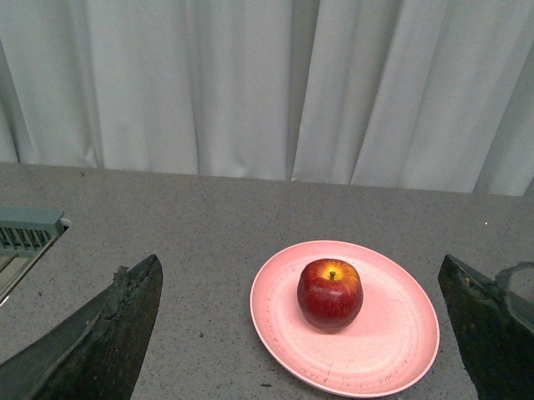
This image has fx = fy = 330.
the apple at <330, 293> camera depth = 35.9 centimetres
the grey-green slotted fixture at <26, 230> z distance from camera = 56.2 centimetres
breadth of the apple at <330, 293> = 7.2 centimetres
